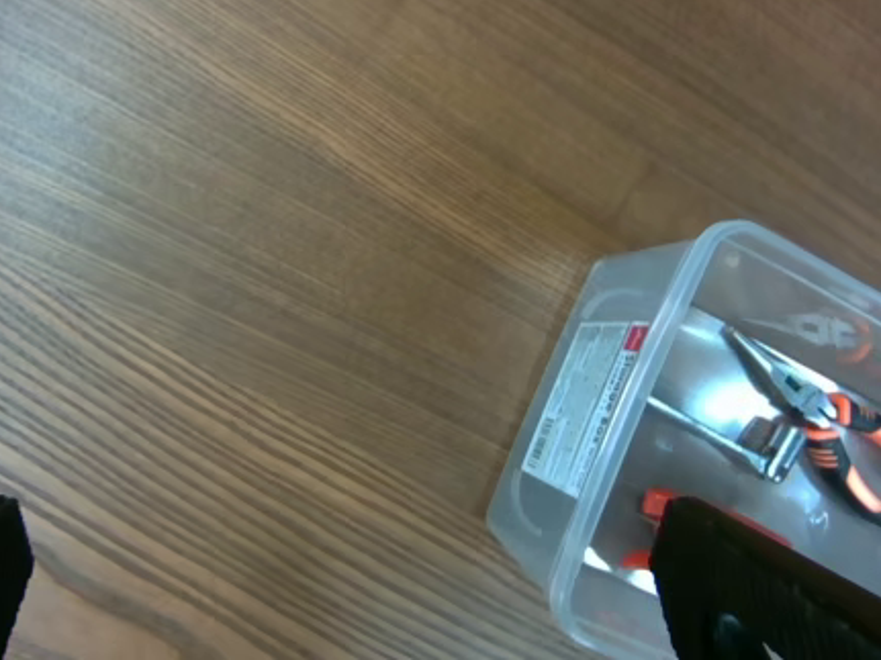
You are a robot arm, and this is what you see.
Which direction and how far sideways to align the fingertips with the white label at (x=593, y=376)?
It's 11.3cm right.
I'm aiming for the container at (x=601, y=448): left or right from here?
Going by the photo, right.
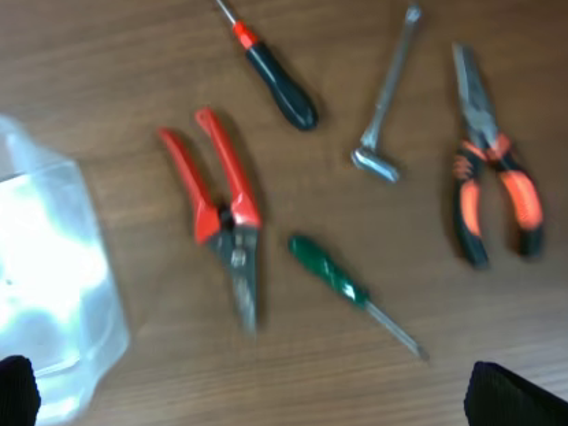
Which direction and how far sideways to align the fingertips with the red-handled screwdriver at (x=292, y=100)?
It's 2.9cm right.
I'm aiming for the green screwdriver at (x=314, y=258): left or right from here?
Going by the photo, right.
